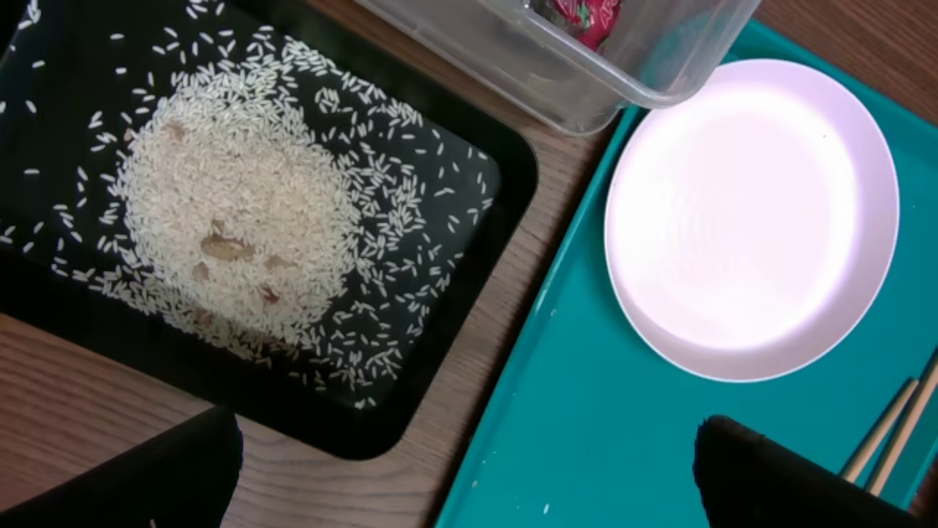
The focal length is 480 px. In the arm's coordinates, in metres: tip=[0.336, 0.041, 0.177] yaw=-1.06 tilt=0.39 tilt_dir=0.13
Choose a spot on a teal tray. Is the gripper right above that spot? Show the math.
Teal tray: pixel (578, 461)
Spot straight below the gripper: (420, 293)
Error right in the image: about 0.099 m
Error up in the image: about -0.109 m
Image right, in the arm's axes = (cos(yaw), sin(yaw)) = (cos(-1.06), sin(-1.06)) = (0.489, -0.872)
Image up, in the arm's axes = (-sin(yaw), cos(yaw)) = (0.872, 0.489)
Move = error right * image right + error up * image up = 0.099 * (0.489, -0.872) + (-0.109) * (0.872, 0.489) = (-0.047, -0.140) m
New position = tip + move = (0.336, 0.041) + (-0.047, -0.140) = (0.289, -0.099) m
Length of the move = sqrt((-0.047)^2 + (-0.140)^2) = 0.148 m
Lined up (within 0.02 m)? 0.148 >= 0.02, so no
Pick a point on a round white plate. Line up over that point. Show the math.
Round white plate: pixel (754, 204)
Spot straight below the gripper: (420, 293)
Error right in the image: about 0.204 m
Error up in the image: about 0.054 m
Image right, in the arm's axes = (cos(yaw), sin(yaw)) = (cos(-1.06), sin(-1.06)) = (0.489, -0.872)
Image up, in the arm's axes = (-sin(yaw), cos(yaw)) = (0.872, 0.489)
Move = error right * image right + error up * image up = 0.204 * (0.489, -0.872) + 0.054 * (0.872, 0.489) = (0.147, -0.151) m
New position = tip + move = (0.336, 0.041) + (0.147, -0.151) = (0.483, -0.110) m
Length of the move = sqrt(0.147^2 + (-0.151)^2) = 0.211 m
Already lined up (within 0.02 m)? 0.211 >= 0.02, so no
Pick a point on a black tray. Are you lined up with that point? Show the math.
Black tray: pixel (74, 88)
Spot straight below the gripper: (420, 293)
Error right in the image: about -0.175 m
Error up in the image: about 0.106 m
Image right, in the arm's axes = (cos(yaw), sin(yaw)) = (cos(-1.06), sin(-1.06)) = (0.489, -0.872)
Image up, in the arm's axes = (-sin(yaw), cos(yaw)) = (0.872, 0.489)
Move = error right * image right + error up * image up = -0.175 * (0.489, -0.872) + 0.106 * (0.872, 0.489) = (0.007, 0.204) m
New position = tip + move = (0.336, 0.041) + (0.007, 0.204) = (0.343, 0.245) m
Length of the move = sqrt(0.007^2 + 0.204^2) = 0.204 m
Lined up (within 0.02 m)? 0.204 >= 0.02, so no
